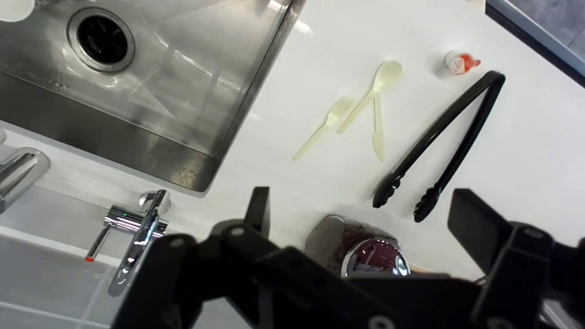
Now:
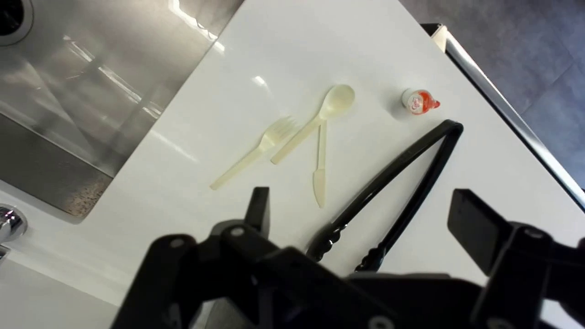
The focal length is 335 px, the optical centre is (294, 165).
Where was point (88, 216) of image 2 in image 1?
[209, 191]
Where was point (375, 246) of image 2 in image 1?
[432, 185]
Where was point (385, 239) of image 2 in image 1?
[440, 179]
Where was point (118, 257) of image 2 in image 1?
[234, 216]
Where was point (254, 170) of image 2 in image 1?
[324, 141]
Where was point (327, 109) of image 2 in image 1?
[378, 85]
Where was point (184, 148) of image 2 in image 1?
[269, 133]
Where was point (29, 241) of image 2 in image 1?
[175, 214]
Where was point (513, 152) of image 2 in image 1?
[559, 88]
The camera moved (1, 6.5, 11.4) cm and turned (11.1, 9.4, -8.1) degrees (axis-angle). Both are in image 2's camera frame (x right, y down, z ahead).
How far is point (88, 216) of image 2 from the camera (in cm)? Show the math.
Match in image 1: (209, 191)
Lens distortion: small
Without the rotation = (209, 191) rotated by (-11.1, -9.4, 8.1) degrees = (135, 244)
Disparity in x = 135 - 88 = 47 px
Pixels from centre = 135 - 294 = -159 px
Depth = (focal length · move right - pixels from centre · move ahead) / disparity = (335 · 1 - (-159) · 11.4) / 47 = (335 - (-1812.6)) / 47 = 2147.6 / 47 = 45.7 cm
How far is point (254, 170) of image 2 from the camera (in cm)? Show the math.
Match in image 1: (324, 141)
Lens distortion: small
Without the rotation = (324, 141) rotated by (-11.1, -9.4, 8.1) degrees = (267, 207)
Disparity in y = 207 - 170 = 37 px
Pixels from centre = 207 - 165 = 42 px
Depth = (focal length · move down - pixels from centre · move ahead) / disparity = (335 · 6.5 - 42 · 11.4) / 37 = (2177.5 - 478.8) / 37 = 1698.7 / 37 = 45.9 cm
